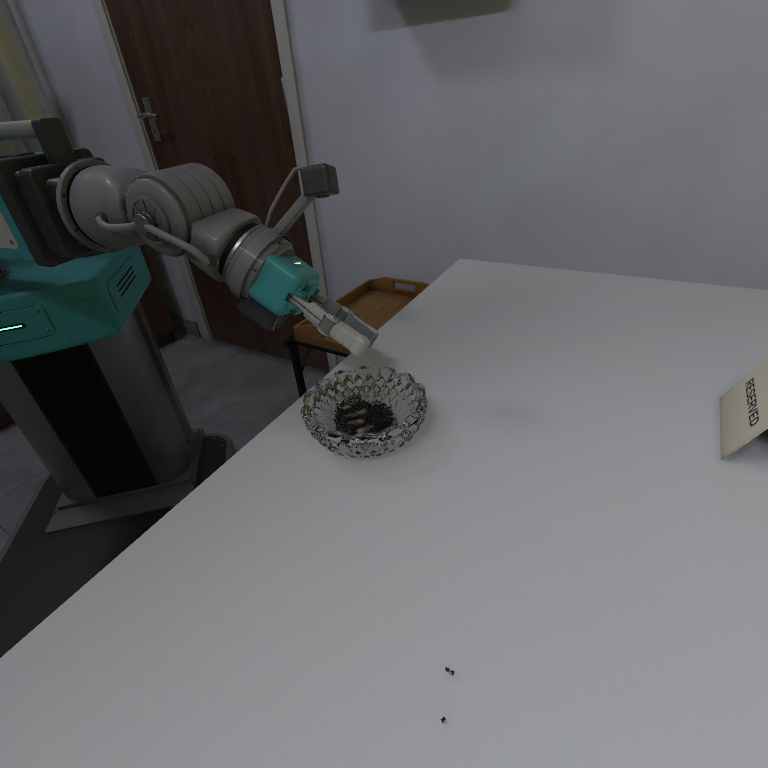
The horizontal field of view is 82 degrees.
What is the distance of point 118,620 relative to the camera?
0.862 feet

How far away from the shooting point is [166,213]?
1.163ft

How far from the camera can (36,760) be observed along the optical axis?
208 mm

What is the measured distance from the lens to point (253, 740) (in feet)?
0.686

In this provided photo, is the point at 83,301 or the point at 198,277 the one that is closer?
the point at 83,301

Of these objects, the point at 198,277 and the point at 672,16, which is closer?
the point at 672,16

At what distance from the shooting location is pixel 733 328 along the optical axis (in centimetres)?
50.2

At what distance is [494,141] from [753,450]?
1050mm

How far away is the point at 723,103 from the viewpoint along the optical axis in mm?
887

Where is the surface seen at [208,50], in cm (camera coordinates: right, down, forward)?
(-58.1, -110.4, 145.0)

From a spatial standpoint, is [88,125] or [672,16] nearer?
[672,16]

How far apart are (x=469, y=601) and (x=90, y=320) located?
2.071 feet

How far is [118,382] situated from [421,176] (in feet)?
3.197

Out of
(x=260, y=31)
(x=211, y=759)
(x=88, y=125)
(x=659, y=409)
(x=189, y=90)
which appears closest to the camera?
(x=211, y=759)

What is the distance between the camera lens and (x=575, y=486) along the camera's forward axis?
0.325 m

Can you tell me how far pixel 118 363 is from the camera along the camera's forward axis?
88.2 cm

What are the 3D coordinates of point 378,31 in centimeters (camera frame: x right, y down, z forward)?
(-1.4, -92.6, 115.0)

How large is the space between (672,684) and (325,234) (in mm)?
1568

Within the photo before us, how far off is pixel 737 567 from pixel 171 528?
371 millimetres

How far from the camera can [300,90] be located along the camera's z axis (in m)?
1.348

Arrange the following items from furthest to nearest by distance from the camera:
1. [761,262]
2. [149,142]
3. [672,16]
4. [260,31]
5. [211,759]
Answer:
[149,142]
[260,31]
[761,262]
[672,16]
[211,759]

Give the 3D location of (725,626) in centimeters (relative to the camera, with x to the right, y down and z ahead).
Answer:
(18.5, 13.1, 23.7)

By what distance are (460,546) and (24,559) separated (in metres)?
1.065
